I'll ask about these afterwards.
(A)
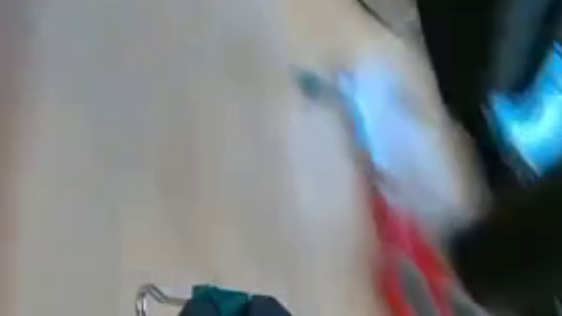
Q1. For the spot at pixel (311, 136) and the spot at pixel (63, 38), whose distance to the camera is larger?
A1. The spot at pixel (311, 136)

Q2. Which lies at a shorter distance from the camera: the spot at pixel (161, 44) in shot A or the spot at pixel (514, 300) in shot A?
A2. The spot at pixel (161, 44) in shot A

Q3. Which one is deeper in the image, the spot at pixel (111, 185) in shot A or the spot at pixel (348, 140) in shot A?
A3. The spot at pixel (348, 140) in shot A

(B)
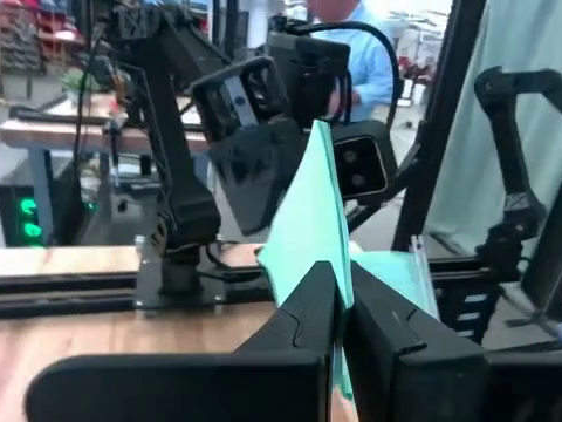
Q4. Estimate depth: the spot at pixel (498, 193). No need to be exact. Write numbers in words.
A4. Two hundred twenty-four centimetres

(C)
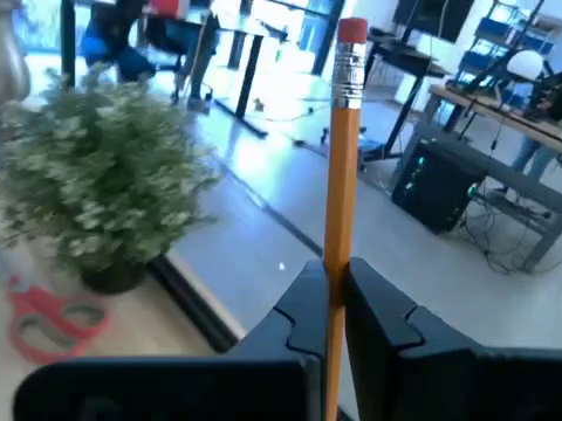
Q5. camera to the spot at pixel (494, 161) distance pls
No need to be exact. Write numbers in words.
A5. Two hundred thirty-nine centimetres

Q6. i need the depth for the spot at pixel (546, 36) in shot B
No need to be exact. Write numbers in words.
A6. Two hundred thirteen centimetres

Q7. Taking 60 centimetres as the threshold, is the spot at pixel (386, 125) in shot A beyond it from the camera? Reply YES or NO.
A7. NO

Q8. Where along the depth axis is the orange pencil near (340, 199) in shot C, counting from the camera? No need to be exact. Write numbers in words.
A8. Nine centimetres

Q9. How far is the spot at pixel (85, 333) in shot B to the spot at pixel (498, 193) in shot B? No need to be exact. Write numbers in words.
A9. Two hundred thirty-eight centimetres

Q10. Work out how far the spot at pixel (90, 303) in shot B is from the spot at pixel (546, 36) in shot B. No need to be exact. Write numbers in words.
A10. Two hundred sixty-nine centimetres

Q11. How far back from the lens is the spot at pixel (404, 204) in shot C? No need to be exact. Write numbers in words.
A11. Two hundred sixty-eight centimetres

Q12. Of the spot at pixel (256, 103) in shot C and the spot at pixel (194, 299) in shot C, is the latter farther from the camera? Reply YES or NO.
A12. NO

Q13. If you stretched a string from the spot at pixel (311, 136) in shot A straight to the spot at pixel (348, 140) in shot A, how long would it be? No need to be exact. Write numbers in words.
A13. Three centimetres

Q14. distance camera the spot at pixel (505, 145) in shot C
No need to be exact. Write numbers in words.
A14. Two hundred fifty-nine centimetres

